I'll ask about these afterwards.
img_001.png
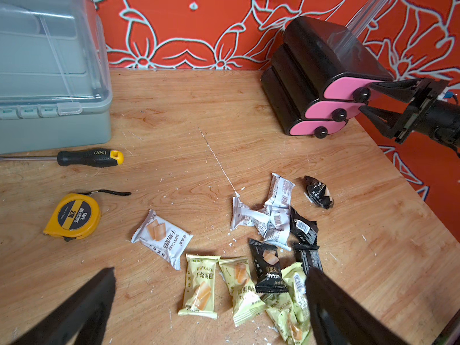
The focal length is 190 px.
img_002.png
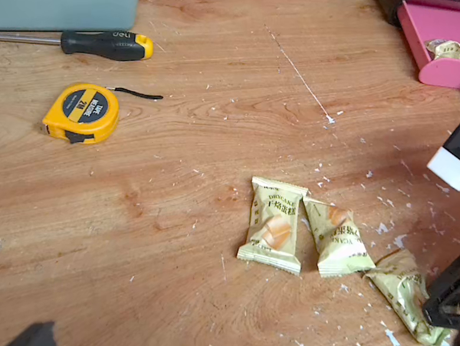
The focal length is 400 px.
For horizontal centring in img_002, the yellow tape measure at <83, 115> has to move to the right.
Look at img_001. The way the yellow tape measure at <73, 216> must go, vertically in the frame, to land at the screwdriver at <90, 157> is up.
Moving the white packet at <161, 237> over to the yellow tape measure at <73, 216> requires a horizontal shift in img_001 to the left.
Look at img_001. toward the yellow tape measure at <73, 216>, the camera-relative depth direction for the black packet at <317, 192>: closer
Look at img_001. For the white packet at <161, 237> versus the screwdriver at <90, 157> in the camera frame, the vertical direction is down.
